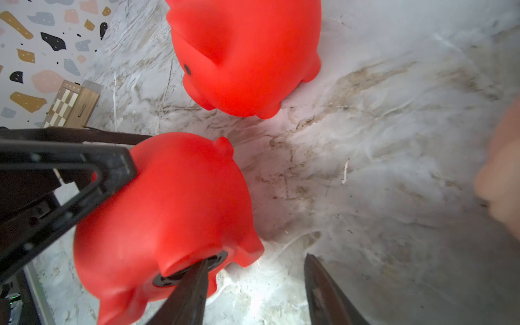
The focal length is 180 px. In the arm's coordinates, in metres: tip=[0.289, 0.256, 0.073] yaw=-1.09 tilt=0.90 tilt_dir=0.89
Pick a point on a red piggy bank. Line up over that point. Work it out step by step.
Red piggy bank: at (177, 218)
Where the gripper would land: (289, 253)
Offset right in the picture ≈ -0.029 m
Offset up in the picture ≈ 0.021 m
Picture right, in the arm's axes = (cos(yaw), sin(yaw)) = (cos(-1.09), sin(-1.09)) = (0.462, -0.887)
Picture up, in the arm's axes = (-sin(yaw), cos(yaw)) = (0.887, 0.462)
Move = offset right * picture right + offset up * picture up = -0.029 * (0.462, -0.887) + 0.021 * (0.887, 0.462) = (0.005, 0.035) m
Goal = tip + move = (0.289, 0.256) + (0.005, 0.035) = (0.294, 0.291) m
Length of the move = sqrt(0.005^2 + 0.035^2) = 0.035 m
Lined up before moving (within 0.02 m)? 0.035 >= 0.02, so no
